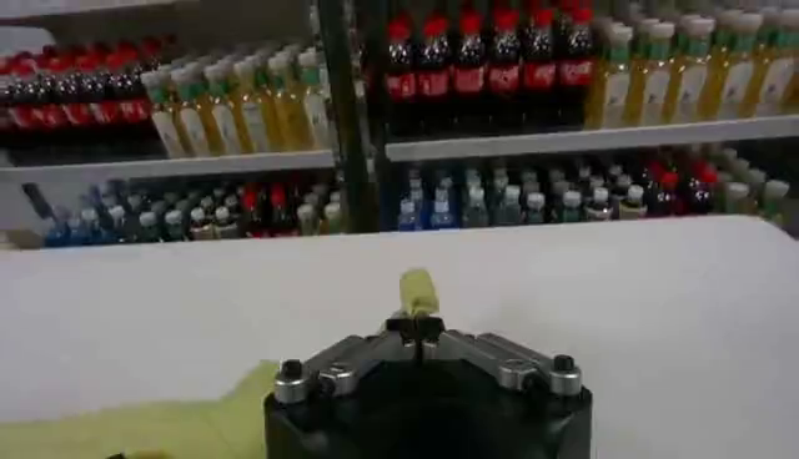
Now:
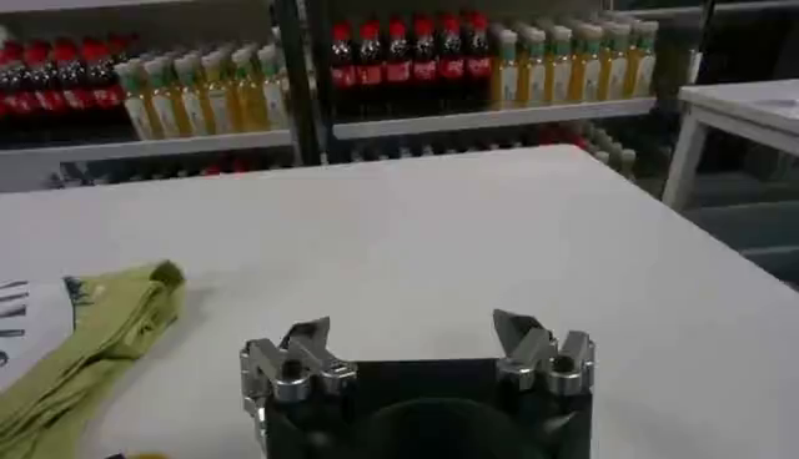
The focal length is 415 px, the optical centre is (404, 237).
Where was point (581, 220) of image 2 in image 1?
out of view
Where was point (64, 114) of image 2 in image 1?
[91, 129]
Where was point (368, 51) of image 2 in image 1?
[433, 54]
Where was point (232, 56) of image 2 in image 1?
[270, 62]
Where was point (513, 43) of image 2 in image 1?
[626, 40]
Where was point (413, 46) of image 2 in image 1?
[491, 47]
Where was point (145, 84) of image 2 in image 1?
[174, 95]
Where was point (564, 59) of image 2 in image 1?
[698, 61]
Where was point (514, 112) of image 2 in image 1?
[621, 132]
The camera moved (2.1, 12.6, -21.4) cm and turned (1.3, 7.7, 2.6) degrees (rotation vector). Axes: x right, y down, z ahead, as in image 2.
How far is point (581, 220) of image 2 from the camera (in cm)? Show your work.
Match in image 1: out of view, so can't triangulate
Depth: about 46.7 cm
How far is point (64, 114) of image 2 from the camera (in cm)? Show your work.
Match in image 1: (91, 129)
Lens distortion: small
With the camera's turn undone = (91, 129) rotated by (-1.3, -7.7, -2.6) degrees = (-10, 144)
Disparity in x = -10 - 64 = -74 px
Pixels from centre = -10 - 404 = -414 px
Depth = (focal length * move right - pixels from centre * move ahead) / disparity = (415 * 2.1 - (-414) * (-21.4)) / (-74) = (871.5 - 8859.6) / (-74) = -7988.1 / (-74) = 107.9 cm
